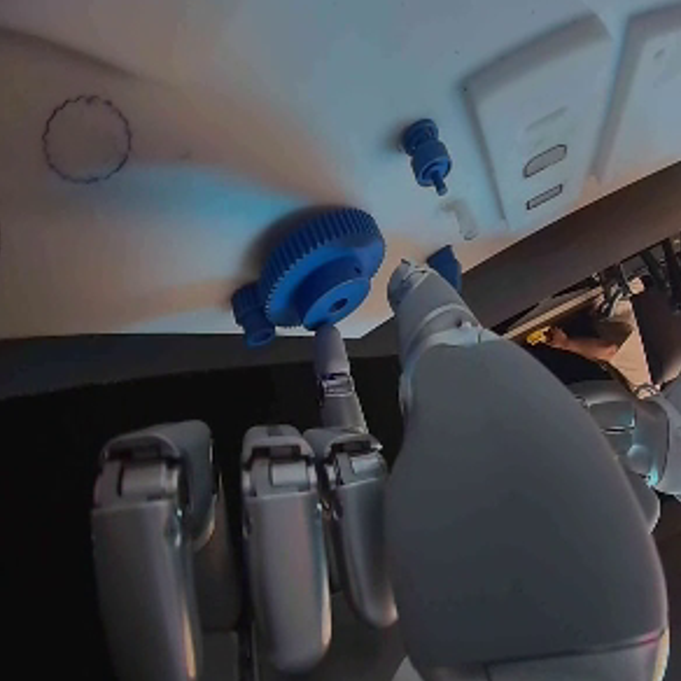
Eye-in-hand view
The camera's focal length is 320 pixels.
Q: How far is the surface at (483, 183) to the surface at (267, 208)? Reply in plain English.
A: From the surface at (483, 183) to the surface at (267, 208) it is 4.0 inches.
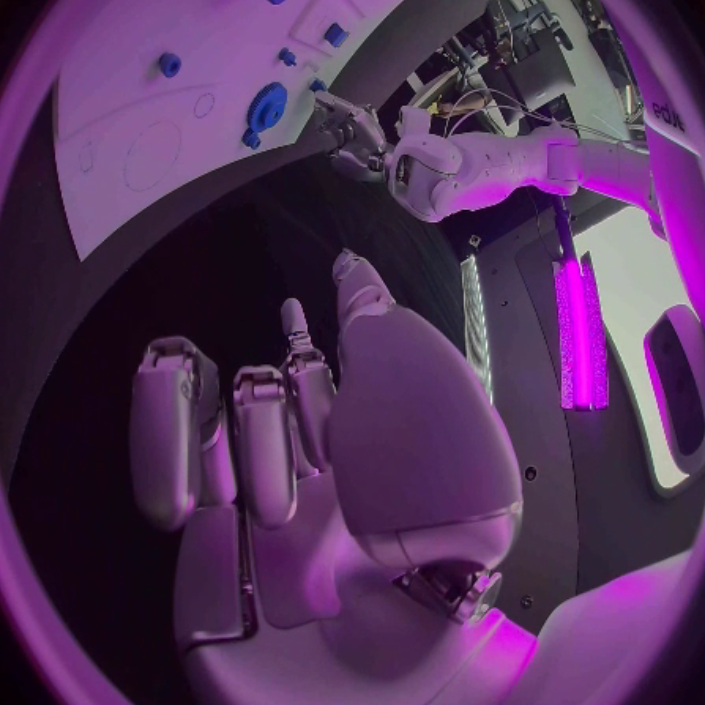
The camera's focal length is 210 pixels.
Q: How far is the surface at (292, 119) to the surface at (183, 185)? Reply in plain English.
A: From the surface at (292, 119) to the surface at (183, 185) it is 7.9 inches.
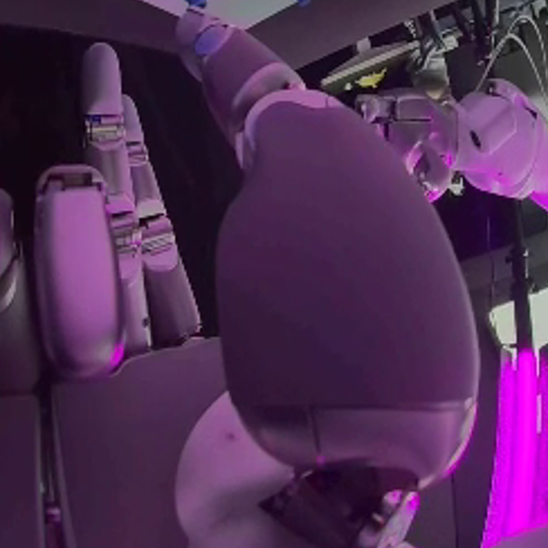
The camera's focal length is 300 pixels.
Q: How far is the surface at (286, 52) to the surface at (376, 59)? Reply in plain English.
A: From the surface at (286, 52) to the surface at (376, 59) it is 49.6 inches.
